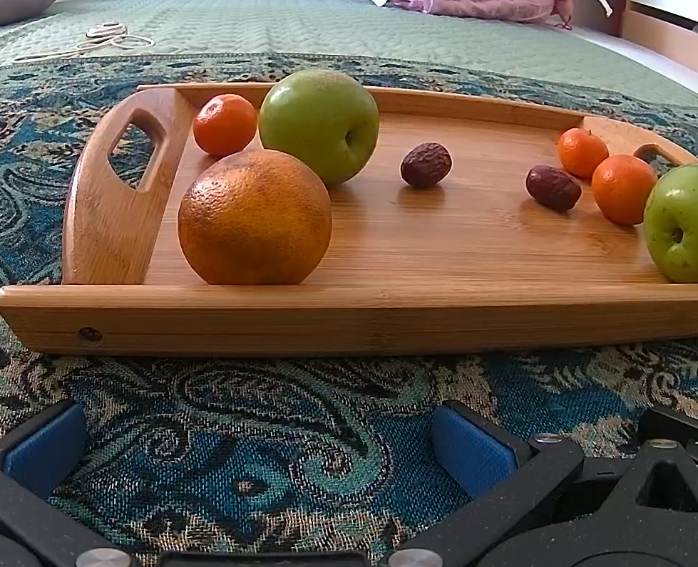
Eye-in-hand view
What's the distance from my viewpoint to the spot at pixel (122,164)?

The depth is 28.2cm.

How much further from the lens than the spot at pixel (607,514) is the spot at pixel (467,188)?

21.4cm farther.

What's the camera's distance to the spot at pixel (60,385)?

The spot at pixel (60,385) sits about 15.0cm away.

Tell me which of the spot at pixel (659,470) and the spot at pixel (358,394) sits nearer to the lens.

The spot at pixel (659,470) is closer.

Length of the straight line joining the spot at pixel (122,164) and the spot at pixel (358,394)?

Roughly 20.5cm.

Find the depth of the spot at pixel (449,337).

Maybe 17.5cm.

